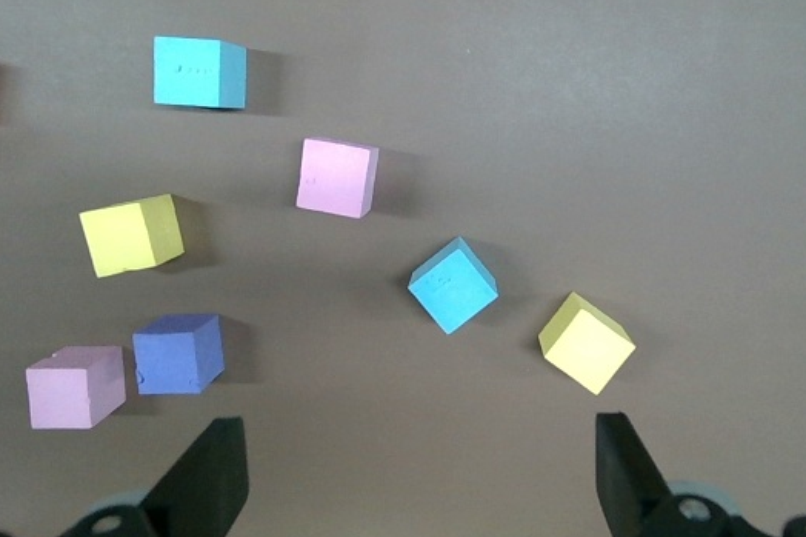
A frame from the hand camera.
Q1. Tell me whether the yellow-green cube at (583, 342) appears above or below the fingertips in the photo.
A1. above

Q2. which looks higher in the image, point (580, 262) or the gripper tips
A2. point (580, 262)

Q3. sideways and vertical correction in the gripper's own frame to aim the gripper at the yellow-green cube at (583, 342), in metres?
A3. right: 0.127 metres, down: 0.112 metres

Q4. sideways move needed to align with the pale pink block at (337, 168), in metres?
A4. left: 0.097 metres

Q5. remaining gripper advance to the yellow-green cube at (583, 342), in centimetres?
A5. about 37.6 centimetres

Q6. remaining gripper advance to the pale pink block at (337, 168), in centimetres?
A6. about 37.8 centimetres

